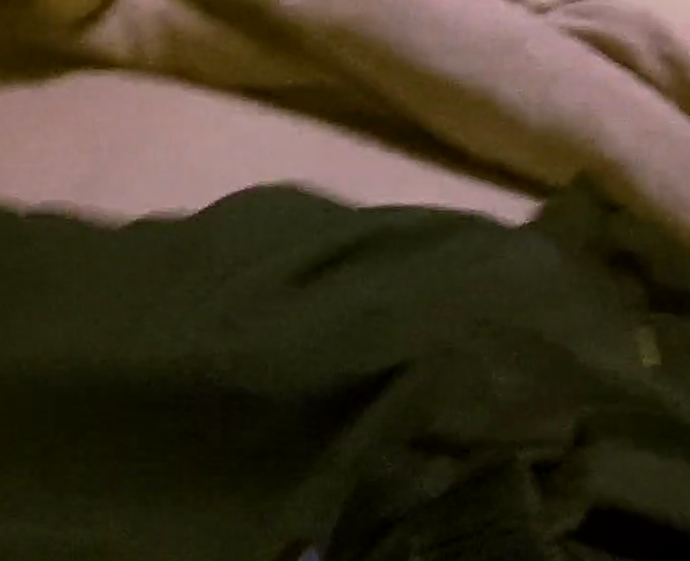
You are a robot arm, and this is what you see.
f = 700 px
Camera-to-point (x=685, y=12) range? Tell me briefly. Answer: Roughly 173.8 cm.
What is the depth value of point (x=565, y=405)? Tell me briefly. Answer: Depth: 24.0 cm.
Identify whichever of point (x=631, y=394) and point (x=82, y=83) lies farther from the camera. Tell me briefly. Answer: Point (x=82, y=83) is more distant.
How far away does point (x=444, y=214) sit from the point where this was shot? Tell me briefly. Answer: I'd estimate 37.7 cm.
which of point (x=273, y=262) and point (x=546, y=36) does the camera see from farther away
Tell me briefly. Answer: Point (x=546, y=36) sits farther back.
